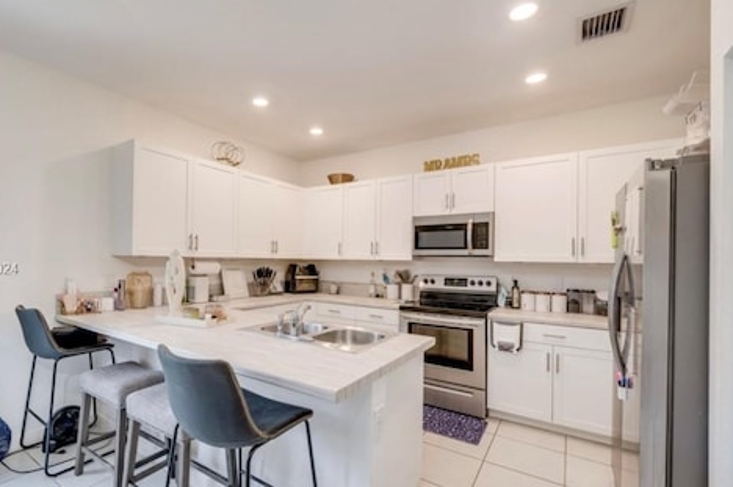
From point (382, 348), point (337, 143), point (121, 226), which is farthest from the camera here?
point (337, 143)

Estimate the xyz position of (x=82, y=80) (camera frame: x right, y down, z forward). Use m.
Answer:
(-2.22, -1.26, 2.62)

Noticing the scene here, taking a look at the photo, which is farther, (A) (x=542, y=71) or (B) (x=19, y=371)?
(A) (x=542, y=71)

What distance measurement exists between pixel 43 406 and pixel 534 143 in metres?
4.69

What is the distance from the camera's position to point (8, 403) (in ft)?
6.78

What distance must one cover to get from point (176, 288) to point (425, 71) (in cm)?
236

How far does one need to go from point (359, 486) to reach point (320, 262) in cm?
356

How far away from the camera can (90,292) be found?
2.58 metres

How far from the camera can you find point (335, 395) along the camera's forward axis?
3.87 ft

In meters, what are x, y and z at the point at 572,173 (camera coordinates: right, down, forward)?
(1.63, -0.55, 3.32)

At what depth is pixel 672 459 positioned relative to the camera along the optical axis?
4.99 ft

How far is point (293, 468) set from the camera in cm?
158

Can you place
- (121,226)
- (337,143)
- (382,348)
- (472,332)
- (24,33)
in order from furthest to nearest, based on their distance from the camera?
(337,143), (472,332), (121,226), (24,33), (382,348)

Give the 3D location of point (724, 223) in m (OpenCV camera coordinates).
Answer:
(1.18, -0.06, 1.44)

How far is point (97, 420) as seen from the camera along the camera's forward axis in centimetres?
249

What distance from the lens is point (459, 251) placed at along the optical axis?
3.64 meters

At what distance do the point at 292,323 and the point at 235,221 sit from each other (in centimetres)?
176

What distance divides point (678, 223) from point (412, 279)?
2749mm

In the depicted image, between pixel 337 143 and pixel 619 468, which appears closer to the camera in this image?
pixel 619 468

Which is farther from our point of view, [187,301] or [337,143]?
[337,143]

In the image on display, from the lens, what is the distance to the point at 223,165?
11.2ft

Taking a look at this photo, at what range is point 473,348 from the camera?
126 inches

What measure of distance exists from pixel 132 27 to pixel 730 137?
2.85 m
